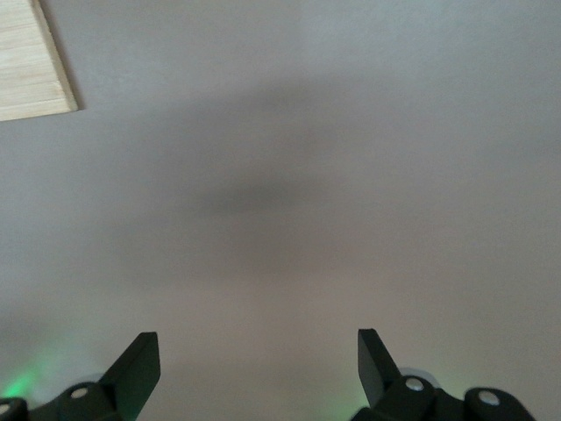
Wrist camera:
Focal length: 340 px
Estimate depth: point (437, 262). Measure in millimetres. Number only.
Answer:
482
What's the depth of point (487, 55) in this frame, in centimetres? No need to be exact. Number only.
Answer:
37
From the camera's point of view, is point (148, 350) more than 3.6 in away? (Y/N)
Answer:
Y
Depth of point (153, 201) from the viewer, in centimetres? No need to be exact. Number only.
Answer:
52
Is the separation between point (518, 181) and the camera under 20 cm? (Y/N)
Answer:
N
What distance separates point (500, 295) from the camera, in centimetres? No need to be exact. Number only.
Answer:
49
